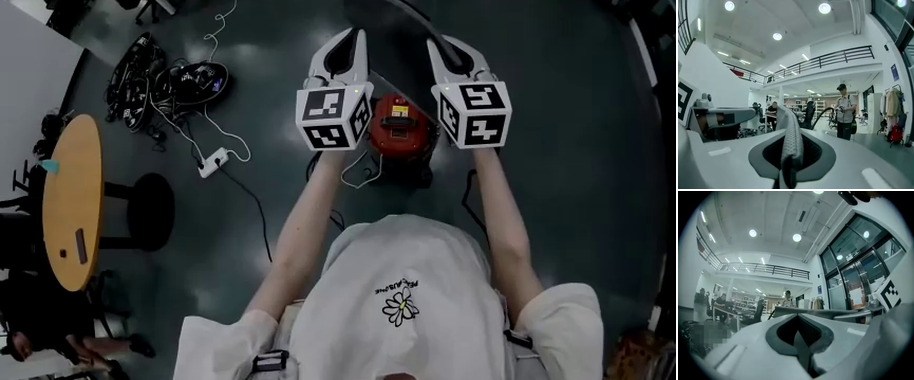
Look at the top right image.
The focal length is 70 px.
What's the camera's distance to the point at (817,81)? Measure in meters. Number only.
3.474
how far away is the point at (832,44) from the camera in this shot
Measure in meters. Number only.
2.973
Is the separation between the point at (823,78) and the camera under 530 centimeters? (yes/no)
yes
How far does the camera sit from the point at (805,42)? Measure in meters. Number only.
3.765
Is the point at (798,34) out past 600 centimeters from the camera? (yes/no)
no
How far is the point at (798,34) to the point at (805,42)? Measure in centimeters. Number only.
71.5
